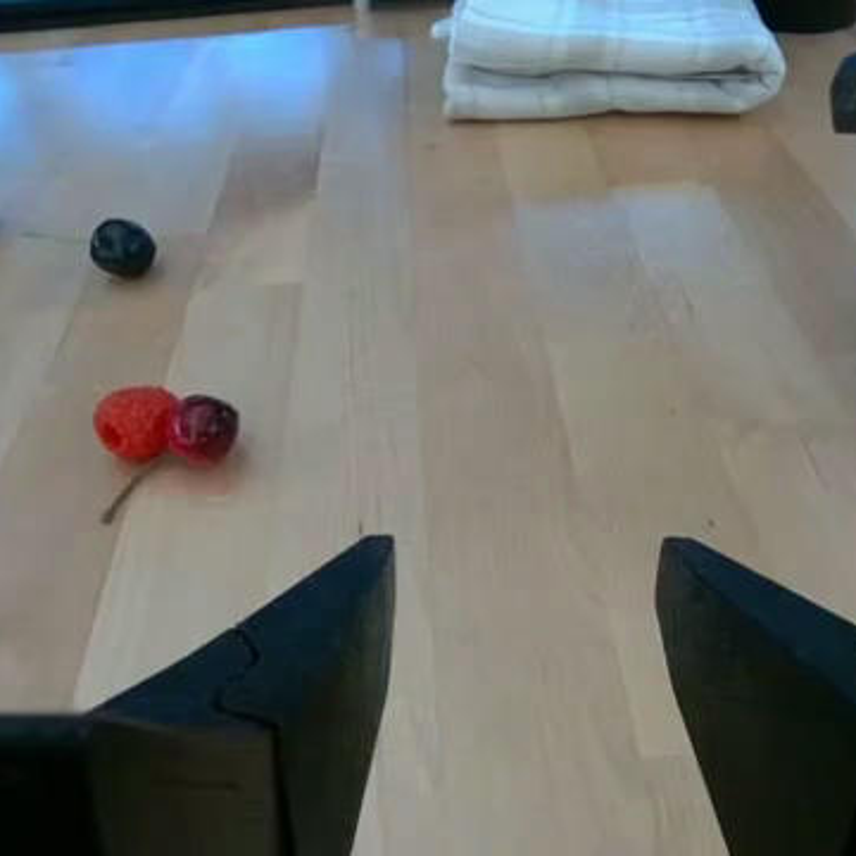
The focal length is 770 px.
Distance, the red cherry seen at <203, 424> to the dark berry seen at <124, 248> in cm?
Around 12.0 cm
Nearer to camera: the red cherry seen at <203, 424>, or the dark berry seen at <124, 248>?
The red cherry
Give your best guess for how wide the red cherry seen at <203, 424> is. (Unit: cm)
Around 2.0 cm
